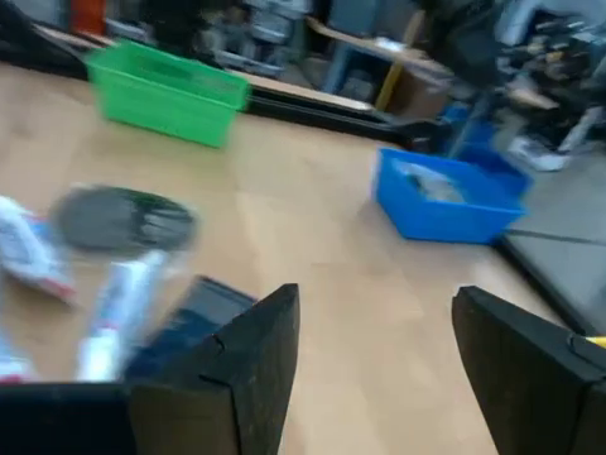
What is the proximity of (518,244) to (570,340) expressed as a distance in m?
0.439

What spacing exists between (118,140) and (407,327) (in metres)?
0.319

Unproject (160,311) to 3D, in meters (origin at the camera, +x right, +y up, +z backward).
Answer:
(-0.088, -0.053, -0.264)

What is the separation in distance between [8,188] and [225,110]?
7.88 inches

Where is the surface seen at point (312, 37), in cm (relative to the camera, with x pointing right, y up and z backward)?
(4.9, 91.7, -198.4)

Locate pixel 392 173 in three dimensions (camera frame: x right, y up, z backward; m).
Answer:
(0.096, 0.057, -0.435)

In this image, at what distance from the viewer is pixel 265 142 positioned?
1.674ft

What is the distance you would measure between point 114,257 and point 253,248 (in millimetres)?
102

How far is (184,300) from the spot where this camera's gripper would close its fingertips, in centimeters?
17.8

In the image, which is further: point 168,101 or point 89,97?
point 89,97

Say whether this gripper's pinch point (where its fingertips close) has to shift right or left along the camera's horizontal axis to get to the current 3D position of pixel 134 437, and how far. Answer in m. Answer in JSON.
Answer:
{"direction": "left", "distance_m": 0.034}

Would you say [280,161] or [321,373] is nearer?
[321,373]

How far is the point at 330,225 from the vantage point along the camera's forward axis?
40.3cm

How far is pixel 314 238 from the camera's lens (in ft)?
1.244

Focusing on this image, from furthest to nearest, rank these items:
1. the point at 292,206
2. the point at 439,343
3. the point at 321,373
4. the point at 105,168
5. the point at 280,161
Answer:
1. the point at 280,161
2. the point at 292,206
3. the point at 105,168
4. the point at 439,343
5. the point at 321,373

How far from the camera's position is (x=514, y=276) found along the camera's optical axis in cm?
43.3

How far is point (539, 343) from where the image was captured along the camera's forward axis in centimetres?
6.7

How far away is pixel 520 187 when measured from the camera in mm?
2930

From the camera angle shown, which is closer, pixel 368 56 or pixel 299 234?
pixel 299 234

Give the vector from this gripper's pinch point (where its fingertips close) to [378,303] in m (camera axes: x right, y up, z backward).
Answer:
(0.043, -0.043, -0.224)

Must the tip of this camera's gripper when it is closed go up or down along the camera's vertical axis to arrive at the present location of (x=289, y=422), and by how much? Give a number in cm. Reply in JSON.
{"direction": "down", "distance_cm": 8.9}

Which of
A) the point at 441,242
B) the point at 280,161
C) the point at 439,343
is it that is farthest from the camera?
the point at 280,161

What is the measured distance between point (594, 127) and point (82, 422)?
4.465 m

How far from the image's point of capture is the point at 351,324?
304 mm

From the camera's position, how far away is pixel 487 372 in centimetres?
8.3

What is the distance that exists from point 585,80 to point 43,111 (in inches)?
166.25

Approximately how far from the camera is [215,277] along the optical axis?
30.1cm
